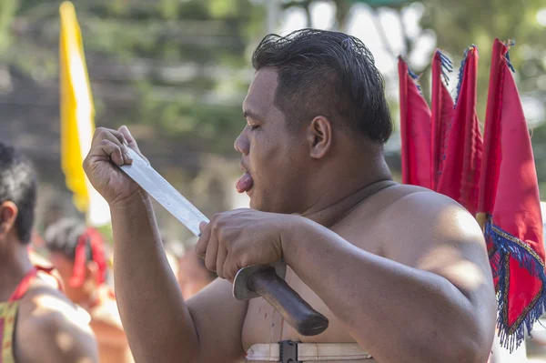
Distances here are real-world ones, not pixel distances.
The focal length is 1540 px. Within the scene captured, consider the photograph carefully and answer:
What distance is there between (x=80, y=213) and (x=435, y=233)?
56.8m

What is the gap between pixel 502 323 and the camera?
16.2 ft

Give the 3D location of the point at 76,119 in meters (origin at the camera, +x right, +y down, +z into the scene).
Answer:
(-1.70, -0.54, 13.33)

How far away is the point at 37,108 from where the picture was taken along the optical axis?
4760cm

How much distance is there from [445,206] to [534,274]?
1140 mm

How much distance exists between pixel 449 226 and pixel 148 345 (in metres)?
1.36

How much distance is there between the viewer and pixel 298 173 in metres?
4.21

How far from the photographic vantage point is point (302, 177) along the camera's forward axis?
13.9 ft

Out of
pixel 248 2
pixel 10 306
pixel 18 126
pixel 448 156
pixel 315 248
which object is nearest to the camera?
pixel 315 248

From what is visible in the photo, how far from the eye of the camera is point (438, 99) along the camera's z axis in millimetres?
5786

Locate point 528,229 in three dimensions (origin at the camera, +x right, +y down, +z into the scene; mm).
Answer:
(822, 155, 4956)

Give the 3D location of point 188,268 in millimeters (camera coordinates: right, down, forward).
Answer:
(-624, 648, 11410)

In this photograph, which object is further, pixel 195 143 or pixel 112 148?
pixel 195 143

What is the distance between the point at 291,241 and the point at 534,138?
3737 cm

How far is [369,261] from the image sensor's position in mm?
3239

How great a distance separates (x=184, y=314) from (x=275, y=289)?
4.90 feet

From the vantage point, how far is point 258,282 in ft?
11.0

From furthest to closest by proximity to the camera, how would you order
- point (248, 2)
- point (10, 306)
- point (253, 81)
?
point (248, 2) → point (10, 306) → point (253, 81)

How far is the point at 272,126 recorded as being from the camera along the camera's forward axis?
4.24 m

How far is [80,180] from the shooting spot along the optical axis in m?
13.8

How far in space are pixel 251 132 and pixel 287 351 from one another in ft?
2.09

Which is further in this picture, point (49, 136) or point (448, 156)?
point (49, 136)

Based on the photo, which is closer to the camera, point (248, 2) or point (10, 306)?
point (10, 306)
